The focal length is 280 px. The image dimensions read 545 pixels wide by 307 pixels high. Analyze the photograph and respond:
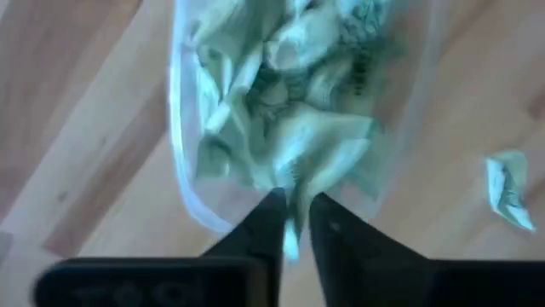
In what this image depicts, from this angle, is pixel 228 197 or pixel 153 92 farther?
pixel 228 197

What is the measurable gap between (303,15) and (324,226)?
92mm

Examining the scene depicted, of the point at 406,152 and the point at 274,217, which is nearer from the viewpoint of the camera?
the point at 274,217

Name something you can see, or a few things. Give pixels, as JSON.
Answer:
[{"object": "pale green packet", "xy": [292, 243]}]

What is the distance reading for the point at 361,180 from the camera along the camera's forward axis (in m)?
0.179

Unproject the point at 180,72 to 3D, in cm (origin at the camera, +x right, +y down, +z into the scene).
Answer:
(-4.8, -4.2, 14.0)

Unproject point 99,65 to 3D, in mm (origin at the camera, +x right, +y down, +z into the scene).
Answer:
(-88, -45, 136)

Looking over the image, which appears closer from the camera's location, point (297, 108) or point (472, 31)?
point (297, 108)

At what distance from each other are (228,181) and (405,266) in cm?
13.3

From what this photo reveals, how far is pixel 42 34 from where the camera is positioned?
12.9 centimetres

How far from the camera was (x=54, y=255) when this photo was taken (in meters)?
0.168

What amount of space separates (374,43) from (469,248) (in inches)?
7.15

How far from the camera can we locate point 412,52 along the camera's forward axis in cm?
15.6

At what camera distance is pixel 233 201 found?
0.563ft

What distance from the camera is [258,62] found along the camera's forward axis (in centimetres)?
12.2

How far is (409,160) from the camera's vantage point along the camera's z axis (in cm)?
18.0

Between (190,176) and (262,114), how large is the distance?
0.065 m

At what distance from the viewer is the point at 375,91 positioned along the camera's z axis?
0.154 meters
